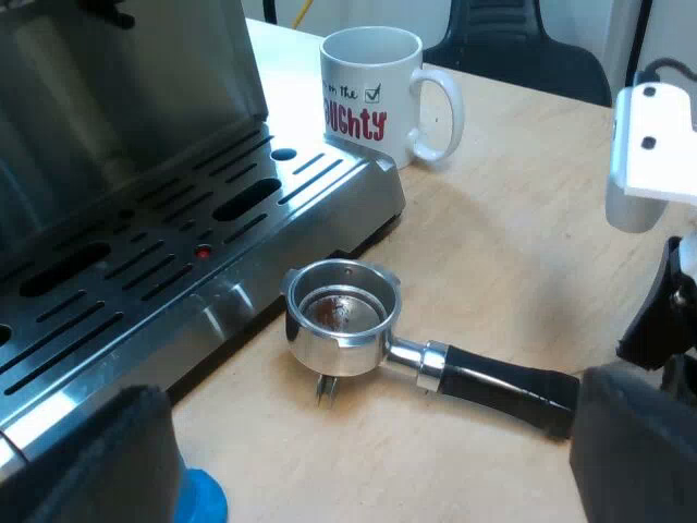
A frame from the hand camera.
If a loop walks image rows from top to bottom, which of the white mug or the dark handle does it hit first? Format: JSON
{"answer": "the white mug"}
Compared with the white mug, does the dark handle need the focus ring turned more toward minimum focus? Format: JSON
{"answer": "yes"}
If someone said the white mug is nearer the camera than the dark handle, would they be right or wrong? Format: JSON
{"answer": "wrong"}
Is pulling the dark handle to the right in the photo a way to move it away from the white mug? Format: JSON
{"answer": "yes"}
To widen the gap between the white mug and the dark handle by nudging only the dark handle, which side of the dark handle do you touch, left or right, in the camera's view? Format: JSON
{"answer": "left"}
